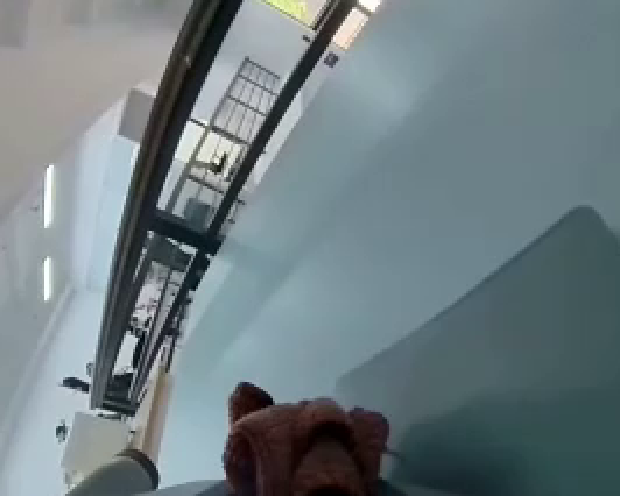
How far from the camera would you say the spot at (262, 464) is (millimeters)? Answer: 74
what is distance of the spot at (597, 238) to the camera
Use millimeters. Answer: 99
Let me know the depth of the spot at (516, 57). Use millimeters. Answer: 183
Distance of the spot at (315, 424) from camera < 50 mm? True or false? Answer: false
What's the depth of the spot at (406, 101) in this frame (millimeters)? Answer: 284
From the camera's point of view, which is nearer: the spot at (402, 68) or the spot at (110, 78)? Answer: spot at (402, 68)
How far are the spot at (315, 424) and the spot at (110, 78) from each other (millimeters)? Answer: 5245
